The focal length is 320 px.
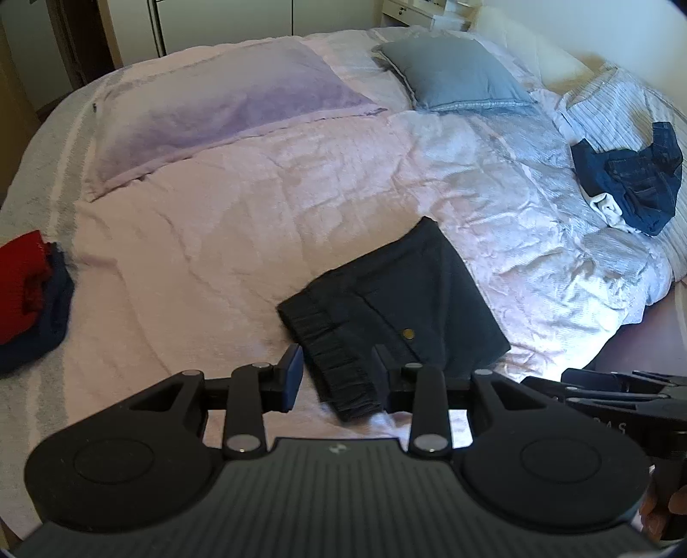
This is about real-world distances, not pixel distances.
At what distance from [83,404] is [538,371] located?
0.679 metres

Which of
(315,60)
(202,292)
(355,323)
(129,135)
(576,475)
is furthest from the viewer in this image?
(315,60)

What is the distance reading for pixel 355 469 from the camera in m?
0.052

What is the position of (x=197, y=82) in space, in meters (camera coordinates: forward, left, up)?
(0.621, 0.345, 0.472)

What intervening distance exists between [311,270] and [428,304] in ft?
0.601

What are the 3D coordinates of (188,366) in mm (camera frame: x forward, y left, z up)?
(379, 198, -118)

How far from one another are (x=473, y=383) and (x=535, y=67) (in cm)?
143.6

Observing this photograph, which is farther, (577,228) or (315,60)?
(315,60)

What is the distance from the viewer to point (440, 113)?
0.757 meters

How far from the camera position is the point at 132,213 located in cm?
51.4

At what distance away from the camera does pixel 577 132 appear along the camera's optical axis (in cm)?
72.7

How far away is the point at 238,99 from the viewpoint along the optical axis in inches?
23.97

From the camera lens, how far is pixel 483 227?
0.557 meters

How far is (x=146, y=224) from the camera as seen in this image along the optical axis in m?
0.509

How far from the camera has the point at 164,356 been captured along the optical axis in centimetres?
38.3

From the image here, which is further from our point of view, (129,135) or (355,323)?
(129,135)

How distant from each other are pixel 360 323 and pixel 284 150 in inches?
17.00

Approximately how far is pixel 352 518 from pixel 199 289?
18.13 inches

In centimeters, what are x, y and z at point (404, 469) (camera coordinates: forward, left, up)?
(5.1, -1.2, -3.5)

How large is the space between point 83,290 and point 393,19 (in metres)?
2.065

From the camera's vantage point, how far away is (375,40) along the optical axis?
3.330 ft

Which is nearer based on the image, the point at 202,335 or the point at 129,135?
the point at 202,335

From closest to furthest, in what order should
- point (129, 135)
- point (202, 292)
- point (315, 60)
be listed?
point (202, 292) < point (129, 135) < point (315, 60)
